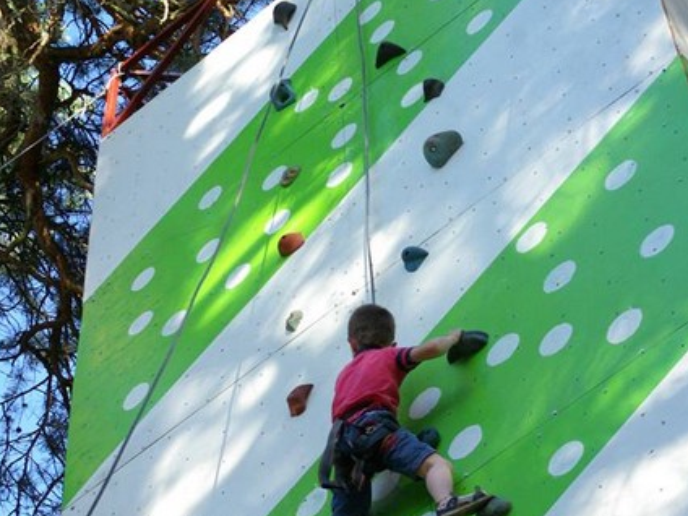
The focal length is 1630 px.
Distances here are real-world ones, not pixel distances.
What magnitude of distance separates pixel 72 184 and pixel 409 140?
3964 millimetres

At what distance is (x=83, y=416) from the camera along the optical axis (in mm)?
4964

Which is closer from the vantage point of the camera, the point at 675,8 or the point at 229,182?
the point at 675,8

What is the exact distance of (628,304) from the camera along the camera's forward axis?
353 cm

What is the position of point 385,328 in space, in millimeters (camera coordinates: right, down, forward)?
(101, 173, 3984)

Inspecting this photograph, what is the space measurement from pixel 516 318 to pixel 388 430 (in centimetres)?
40

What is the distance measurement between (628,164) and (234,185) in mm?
1685

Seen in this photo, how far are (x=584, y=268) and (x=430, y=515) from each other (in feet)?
2.16

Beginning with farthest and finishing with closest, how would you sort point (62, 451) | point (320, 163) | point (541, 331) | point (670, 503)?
1. point (62, 451)
2. point (320, 163)
3. point (541, 331)
4. point (670, 503)

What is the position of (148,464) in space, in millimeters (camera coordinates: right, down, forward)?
(-546, 578, 4570)

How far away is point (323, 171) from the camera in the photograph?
4803mm

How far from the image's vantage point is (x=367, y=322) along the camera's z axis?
3.99 metres

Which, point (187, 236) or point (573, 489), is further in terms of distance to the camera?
point (187, 236)

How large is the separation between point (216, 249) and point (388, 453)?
1.44 metres

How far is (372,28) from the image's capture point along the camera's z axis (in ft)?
16.8

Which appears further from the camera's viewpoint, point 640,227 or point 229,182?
point 229,182

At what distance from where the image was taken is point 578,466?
3331 mm

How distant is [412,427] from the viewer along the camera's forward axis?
3867 millimetres

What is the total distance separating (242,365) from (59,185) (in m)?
3.92

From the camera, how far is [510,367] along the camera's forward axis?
12.2ft

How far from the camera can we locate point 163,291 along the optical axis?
506 cm

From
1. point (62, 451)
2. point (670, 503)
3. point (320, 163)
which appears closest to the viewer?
point (670, 503)

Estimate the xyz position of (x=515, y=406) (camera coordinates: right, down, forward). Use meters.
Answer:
(0.38, 0.33, 3.62)
